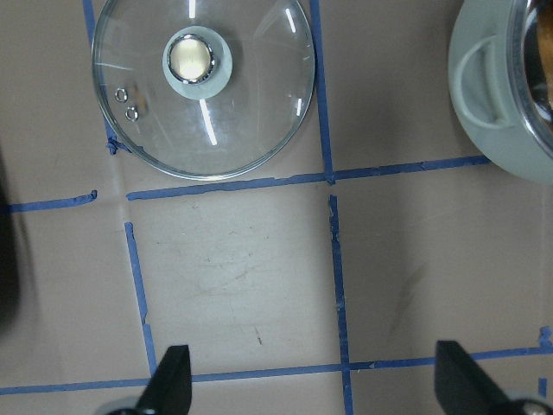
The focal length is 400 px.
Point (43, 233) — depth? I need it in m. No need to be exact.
0.48 m
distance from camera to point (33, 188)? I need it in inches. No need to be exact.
18 in
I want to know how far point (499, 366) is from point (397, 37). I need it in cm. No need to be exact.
41 cm
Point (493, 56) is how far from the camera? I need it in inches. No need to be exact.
12 in
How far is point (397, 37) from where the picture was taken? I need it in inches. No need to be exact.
17 in
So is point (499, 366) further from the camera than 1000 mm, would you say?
No
